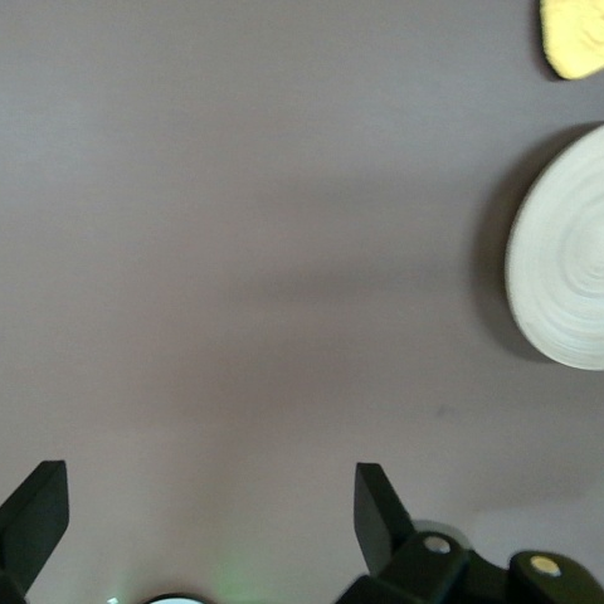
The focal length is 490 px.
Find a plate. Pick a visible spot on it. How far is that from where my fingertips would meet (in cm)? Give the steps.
Where the fingertips would meet: pixel (211, 491), depth ≈ 16.4 cm
Plate: pixel (580, 246), depth ≈ 58.3 cm
Ahead = object depth − fingertip depth = 58.3 − 16.4 = 41.9 cm
Right of the fingertips ≈ 41.9 cm
Down from the fingertips ≈ -13.6 cm
Distance = √(ahead² + right² + down²) = √(41.9² + 41.9² + (-13.6)²) = 60.8 cm
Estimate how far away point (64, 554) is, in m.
0.640
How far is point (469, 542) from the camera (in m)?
0.718
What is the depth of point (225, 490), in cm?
64.1
